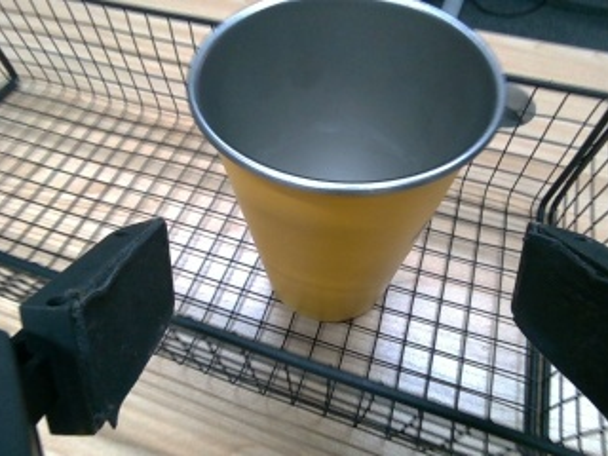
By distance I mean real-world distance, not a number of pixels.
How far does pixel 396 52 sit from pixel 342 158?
0.049 metres

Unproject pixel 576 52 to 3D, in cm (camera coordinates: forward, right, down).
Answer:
(30.8, 20.7, -13.3)

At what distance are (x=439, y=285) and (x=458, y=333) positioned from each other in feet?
0.080

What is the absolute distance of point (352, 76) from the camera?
0.155 meters

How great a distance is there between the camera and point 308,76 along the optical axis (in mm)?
155

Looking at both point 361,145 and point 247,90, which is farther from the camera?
point 361,145

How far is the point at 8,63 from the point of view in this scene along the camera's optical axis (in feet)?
0.950

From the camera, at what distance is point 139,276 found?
7.6 centimetres

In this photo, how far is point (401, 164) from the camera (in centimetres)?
16.4

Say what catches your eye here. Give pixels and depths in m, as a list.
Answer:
- orange cup (333, 236): 0.111 m

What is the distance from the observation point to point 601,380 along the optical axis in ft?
0.223

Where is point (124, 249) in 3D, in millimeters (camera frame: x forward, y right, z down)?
(74, -32, 4)

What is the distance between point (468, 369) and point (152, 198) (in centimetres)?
18.5

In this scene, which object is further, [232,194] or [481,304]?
[232,194]

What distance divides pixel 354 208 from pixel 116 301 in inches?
2.12

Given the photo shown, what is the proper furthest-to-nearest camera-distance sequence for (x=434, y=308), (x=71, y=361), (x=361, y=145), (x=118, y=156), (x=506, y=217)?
(x=118, y=156), (x=506, y=217), (x=434, y=308), (x=361, y=145), (x=71, y=361)

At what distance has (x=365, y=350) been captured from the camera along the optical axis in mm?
184

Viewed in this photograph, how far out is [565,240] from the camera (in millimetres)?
77
